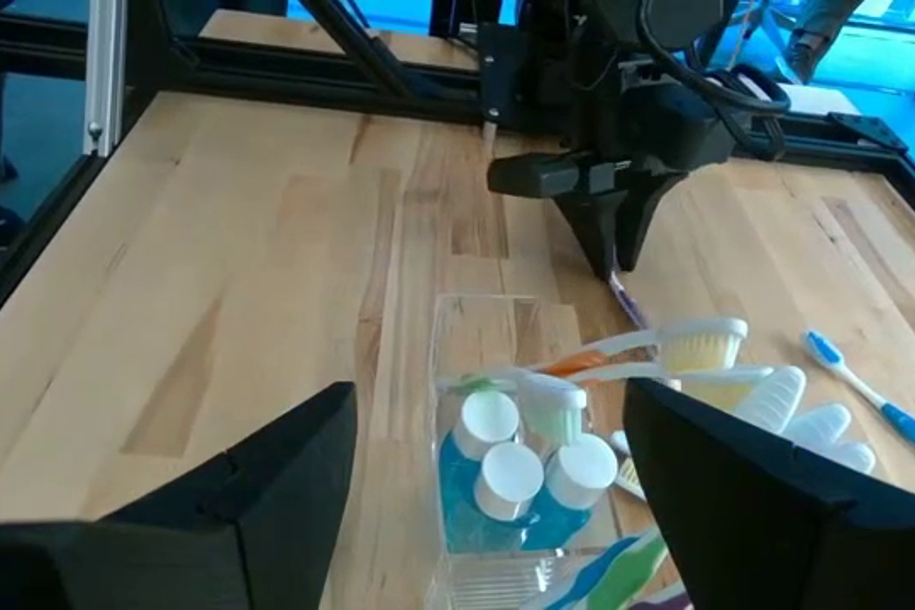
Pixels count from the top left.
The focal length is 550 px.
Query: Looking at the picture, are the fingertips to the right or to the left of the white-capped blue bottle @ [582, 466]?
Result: Left
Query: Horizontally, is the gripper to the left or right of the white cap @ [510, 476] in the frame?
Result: Left
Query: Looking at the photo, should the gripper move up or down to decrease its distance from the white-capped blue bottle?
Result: Down
